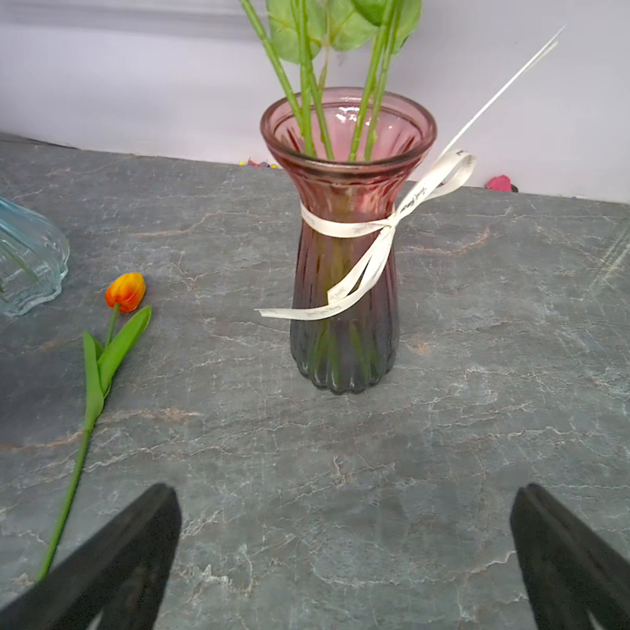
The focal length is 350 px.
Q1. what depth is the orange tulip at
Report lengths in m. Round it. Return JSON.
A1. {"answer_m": 0.39}

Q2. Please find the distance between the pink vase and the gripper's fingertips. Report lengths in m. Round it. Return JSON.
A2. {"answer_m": 0.19}

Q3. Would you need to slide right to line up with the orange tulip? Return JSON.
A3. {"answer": false}

